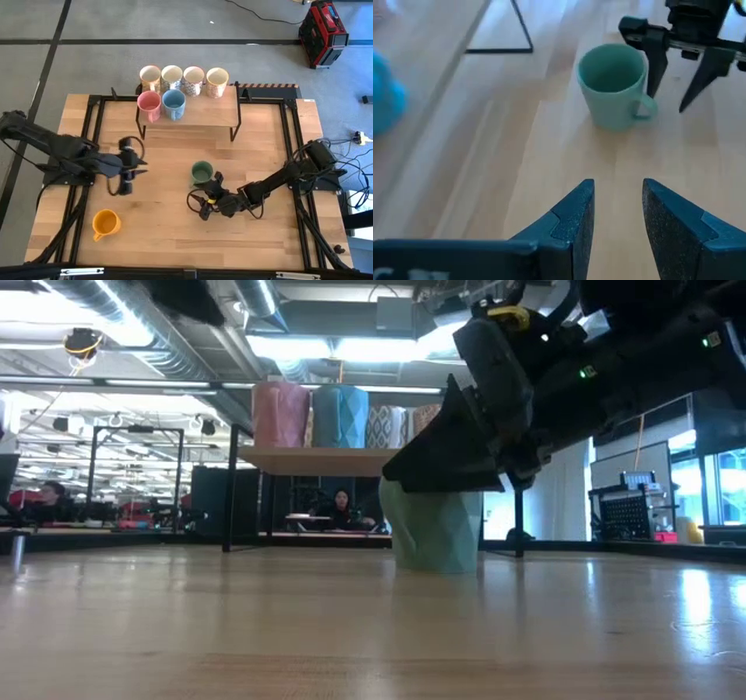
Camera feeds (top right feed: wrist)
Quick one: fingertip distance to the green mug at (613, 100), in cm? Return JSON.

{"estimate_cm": 21.7}

